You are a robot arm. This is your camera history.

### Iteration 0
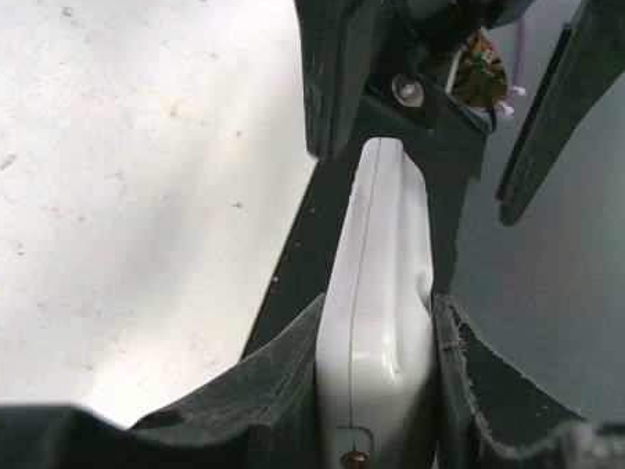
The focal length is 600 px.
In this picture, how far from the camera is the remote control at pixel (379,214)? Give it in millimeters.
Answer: 143 millimeters, roughly.
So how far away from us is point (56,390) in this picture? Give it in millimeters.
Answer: Roughly 322 millimeters.
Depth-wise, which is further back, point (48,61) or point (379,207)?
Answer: Point (48,61) lies farther out.

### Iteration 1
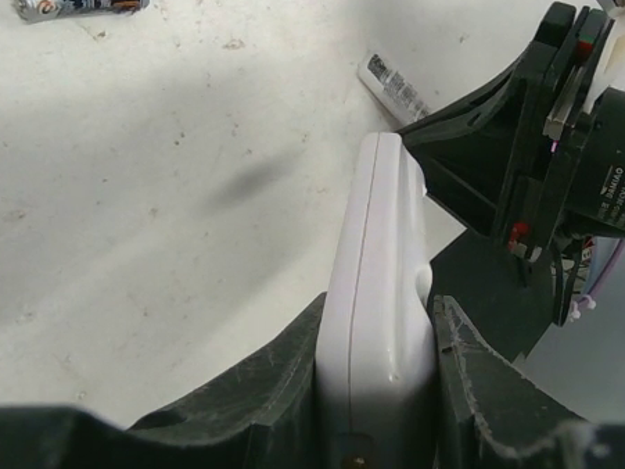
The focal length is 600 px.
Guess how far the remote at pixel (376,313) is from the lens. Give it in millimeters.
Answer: That's 109 millimeters.
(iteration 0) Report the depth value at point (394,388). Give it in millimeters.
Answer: Roughly 97 millimeters.
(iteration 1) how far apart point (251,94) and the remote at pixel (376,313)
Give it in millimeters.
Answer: It comes to 185 millimeters.
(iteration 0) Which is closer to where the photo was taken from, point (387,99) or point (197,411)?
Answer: Looks like point (197,411).
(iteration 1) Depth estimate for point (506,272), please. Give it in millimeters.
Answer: Point (506,272) sits about 433 millimeters away.
